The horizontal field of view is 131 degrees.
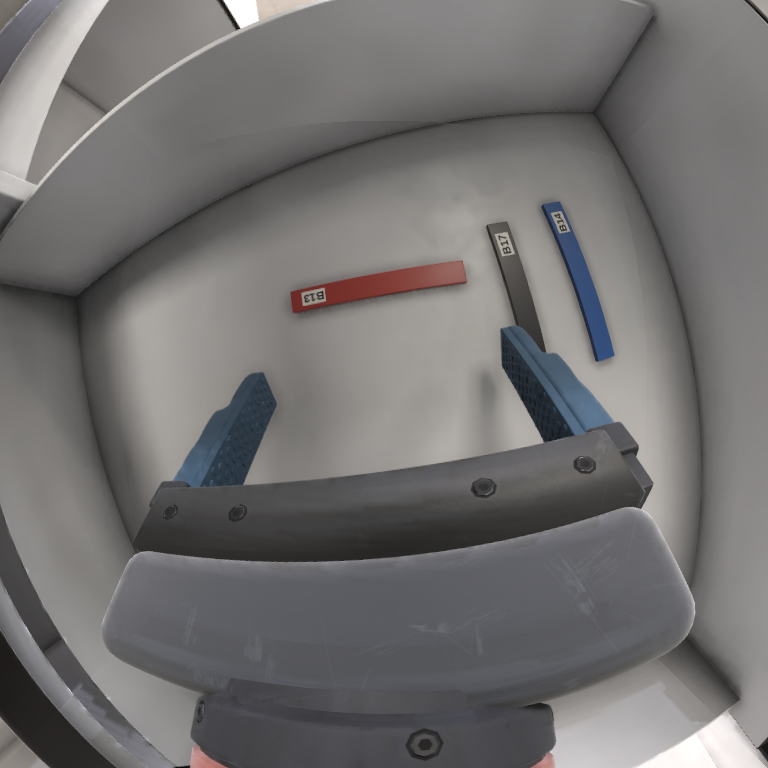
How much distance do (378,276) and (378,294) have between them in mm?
10

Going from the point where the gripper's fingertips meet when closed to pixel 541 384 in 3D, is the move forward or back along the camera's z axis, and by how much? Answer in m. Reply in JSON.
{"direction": "back", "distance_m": 0.052}

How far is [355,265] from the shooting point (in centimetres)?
18.4

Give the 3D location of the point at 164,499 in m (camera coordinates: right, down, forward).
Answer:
(-0.056, 0.030, 0.070)

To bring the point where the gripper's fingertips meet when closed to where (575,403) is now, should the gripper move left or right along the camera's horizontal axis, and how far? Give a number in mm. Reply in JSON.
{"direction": "right", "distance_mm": 58}

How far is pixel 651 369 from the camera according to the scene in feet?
0.547

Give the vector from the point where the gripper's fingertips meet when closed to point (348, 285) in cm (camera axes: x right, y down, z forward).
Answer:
(-1.9, -4.8, 2.8)

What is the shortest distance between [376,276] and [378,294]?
1.0 centimetres

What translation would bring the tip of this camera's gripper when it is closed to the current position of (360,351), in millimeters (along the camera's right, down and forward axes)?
(-12, -11, 33)

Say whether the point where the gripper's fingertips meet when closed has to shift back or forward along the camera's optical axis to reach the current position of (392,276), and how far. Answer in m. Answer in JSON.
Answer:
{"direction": "forward", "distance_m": 0.026}

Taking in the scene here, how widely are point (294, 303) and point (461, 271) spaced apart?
9.6 cm

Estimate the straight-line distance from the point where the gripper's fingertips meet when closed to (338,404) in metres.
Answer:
0.048

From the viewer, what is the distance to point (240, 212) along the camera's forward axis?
0.625 feet

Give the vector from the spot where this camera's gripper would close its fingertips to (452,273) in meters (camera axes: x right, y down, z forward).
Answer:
(0.039, -0.053, 0.022)

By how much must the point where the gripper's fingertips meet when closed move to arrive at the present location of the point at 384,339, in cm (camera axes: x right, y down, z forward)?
(0.2, -1.7, 3.2)

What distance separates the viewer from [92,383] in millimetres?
212

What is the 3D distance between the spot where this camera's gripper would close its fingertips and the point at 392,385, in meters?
0.034

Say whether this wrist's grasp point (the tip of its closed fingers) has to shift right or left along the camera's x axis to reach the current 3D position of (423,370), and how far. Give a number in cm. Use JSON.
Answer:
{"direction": "right", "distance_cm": 2.3}

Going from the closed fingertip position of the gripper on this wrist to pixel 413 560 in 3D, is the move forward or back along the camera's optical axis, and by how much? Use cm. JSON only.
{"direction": "back", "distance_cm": 10.4}

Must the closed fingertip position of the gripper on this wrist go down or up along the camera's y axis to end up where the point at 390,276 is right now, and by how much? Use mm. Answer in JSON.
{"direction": "up", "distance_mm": 52}
